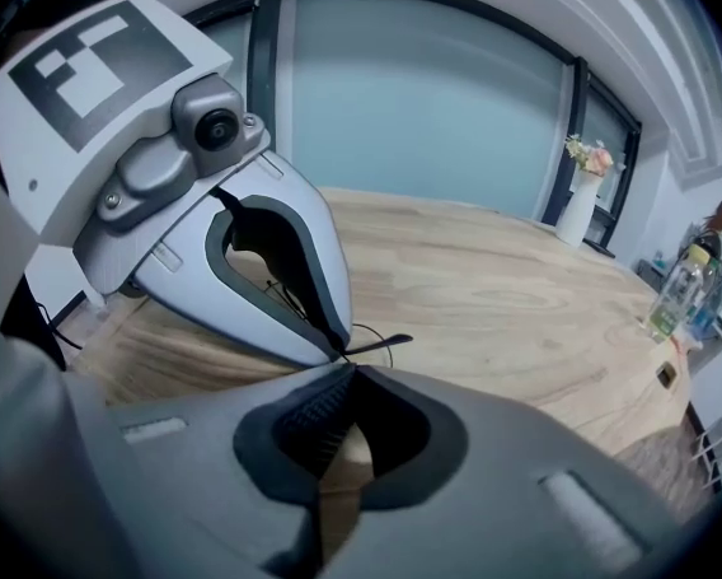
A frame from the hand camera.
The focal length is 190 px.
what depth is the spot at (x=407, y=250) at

27.3 cm

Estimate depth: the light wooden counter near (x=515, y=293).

21.0 cm

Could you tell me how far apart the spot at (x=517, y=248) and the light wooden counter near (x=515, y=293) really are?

19.8 cm

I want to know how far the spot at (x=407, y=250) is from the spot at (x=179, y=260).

25.8 cm

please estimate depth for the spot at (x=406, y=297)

19.0 cm

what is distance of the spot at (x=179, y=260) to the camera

8.0 cm

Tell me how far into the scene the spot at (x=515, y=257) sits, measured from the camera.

29.6 cm

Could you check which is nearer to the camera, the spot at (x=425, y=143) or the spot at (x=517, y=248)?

the spot at (x=517, y=248)

